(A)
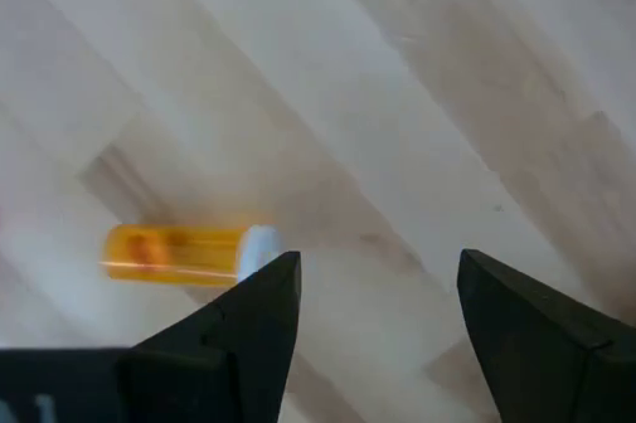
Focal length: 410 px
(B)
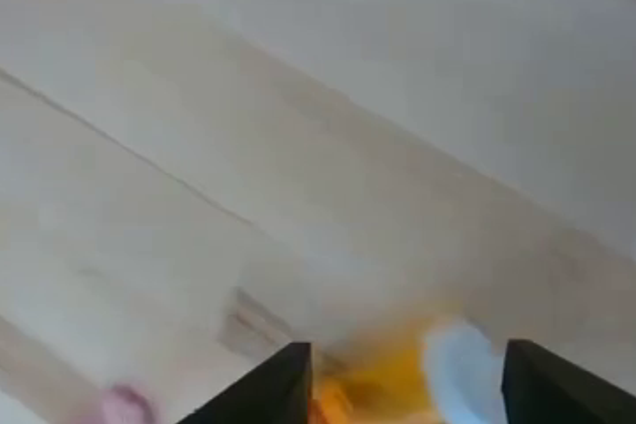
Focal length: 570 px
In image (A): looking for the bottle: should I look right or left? left
